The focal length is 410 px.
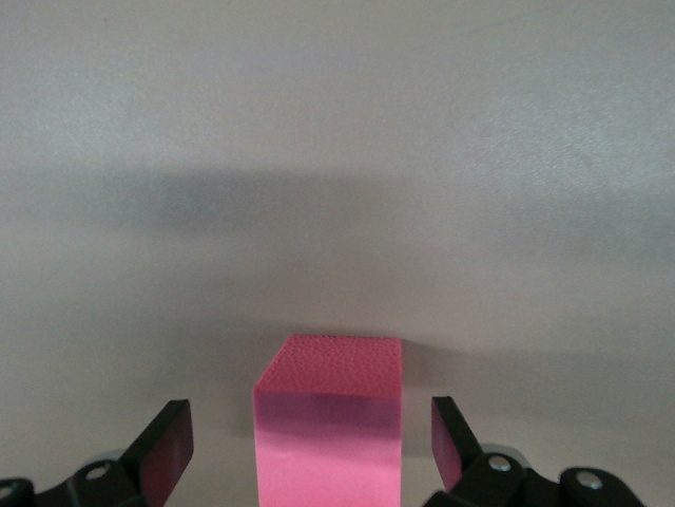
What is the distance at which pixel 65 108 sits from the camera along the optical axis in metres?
0.214

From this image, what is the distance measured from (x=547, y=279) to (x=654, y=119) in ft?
0.271

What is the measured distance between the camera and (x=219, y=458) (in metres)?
0.243

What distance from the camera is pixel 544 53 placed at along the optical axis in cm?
17.9

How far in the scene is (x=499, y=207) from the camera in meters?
0.194

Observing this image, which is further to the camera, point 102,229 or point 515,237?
point 102,229

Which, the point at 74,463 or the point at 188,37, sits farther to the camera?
the point at 74,463

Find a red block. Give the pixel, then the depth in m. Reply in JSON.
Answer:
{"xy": [331, 417], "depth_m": 0.162}

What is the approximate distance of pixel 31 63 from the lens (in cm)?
21.1

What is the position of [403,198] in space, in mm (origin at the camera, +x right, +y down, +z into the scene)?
(31, -28, 199)

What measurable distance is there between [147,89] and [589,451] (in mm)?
295

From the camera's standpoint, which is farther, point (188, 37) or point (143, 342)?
point (143, 342)

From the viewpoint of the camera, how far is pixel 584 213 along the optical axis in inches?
7.45

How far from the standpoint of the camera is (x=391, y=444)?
0.160 m

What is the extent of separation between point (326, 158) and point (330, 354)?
0.095 meters

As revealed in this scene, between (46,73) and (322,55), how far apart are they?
0.479ft

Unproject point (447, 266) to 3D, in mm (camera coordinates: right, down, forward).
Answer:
(53, 6, 203)

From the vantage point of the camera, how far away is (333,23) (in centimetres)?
18.8
